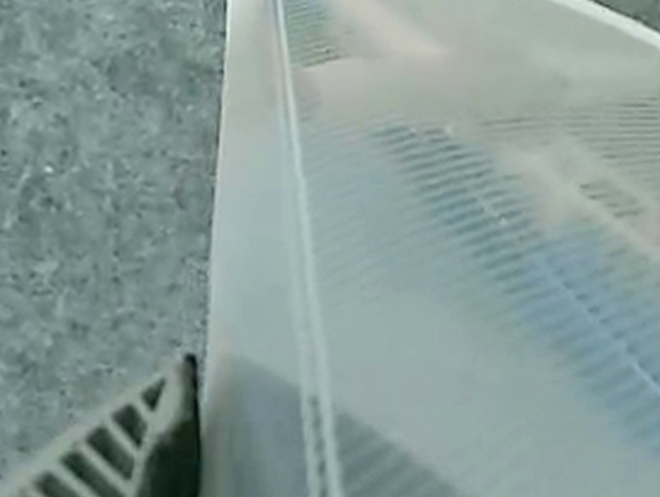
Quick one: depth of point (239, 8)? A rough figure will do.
about 25 cm
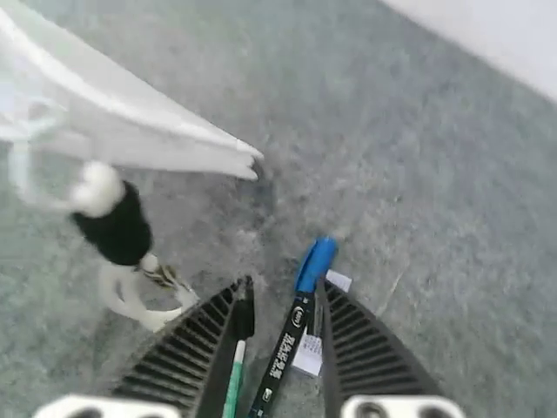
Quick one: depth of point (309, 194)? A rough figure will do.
about 28 cm
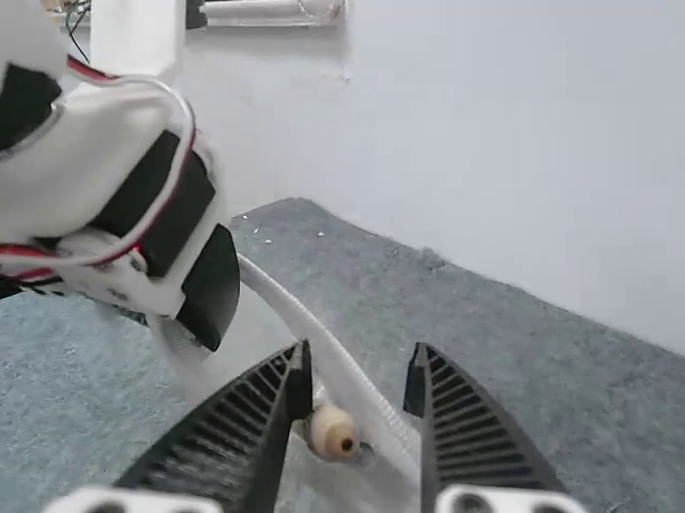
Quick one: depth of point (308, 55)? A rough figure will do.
about 60 cm
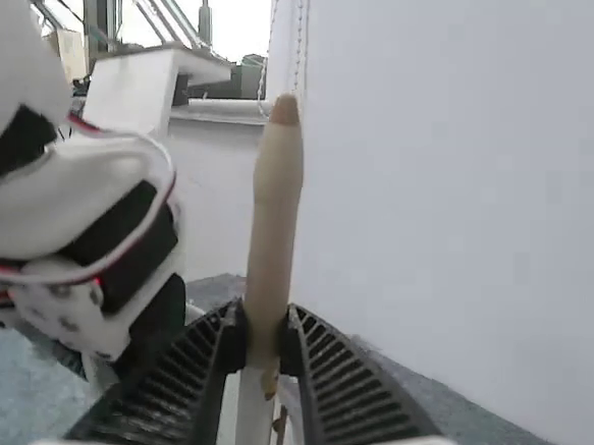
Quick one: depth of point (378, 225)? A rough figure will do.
about 51 cm
